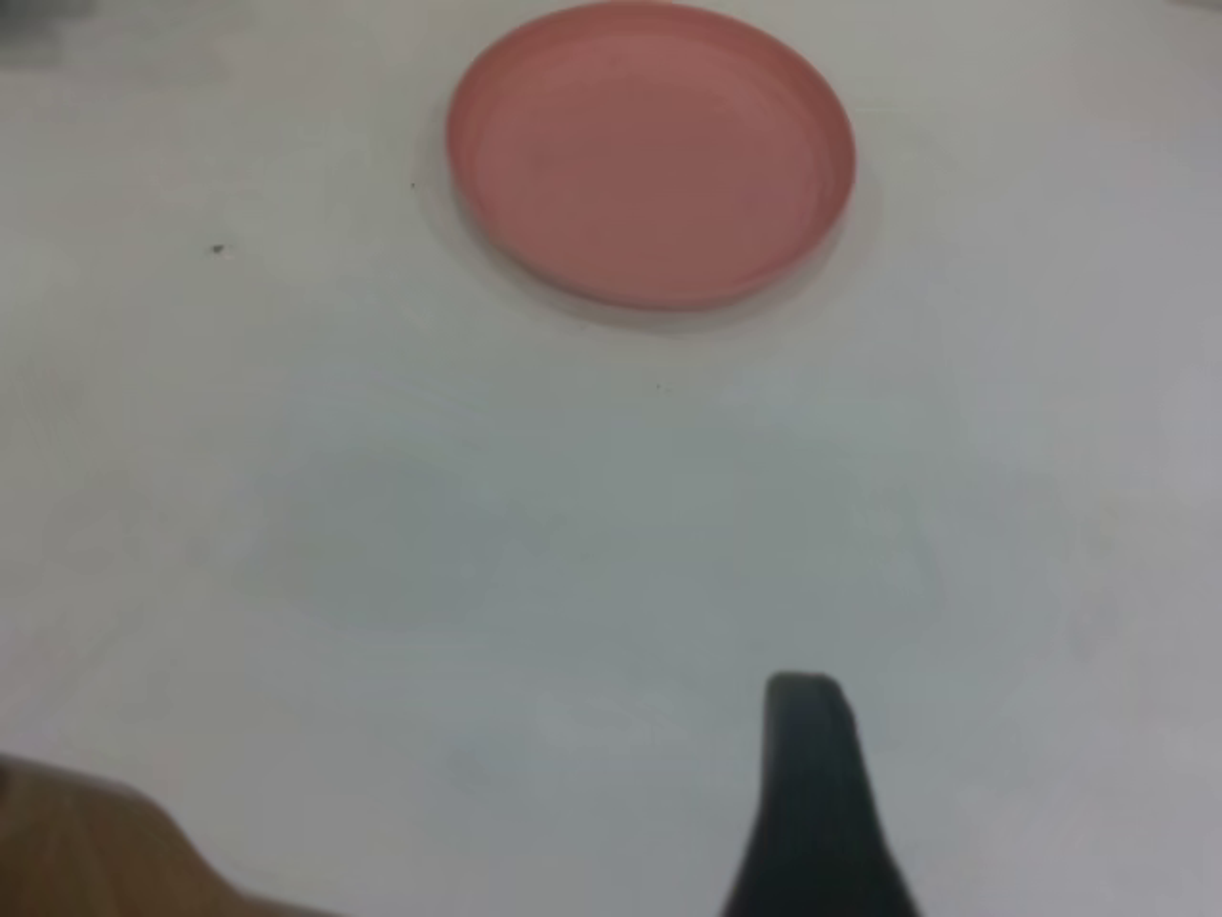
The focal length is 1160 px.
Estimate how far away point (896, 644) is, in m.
0.459
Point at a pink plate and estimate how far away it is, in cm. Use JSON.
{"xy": [650, 155], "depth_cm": 58.3}
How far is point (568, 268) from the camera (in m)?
0.543
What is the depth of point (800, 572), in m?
0.474
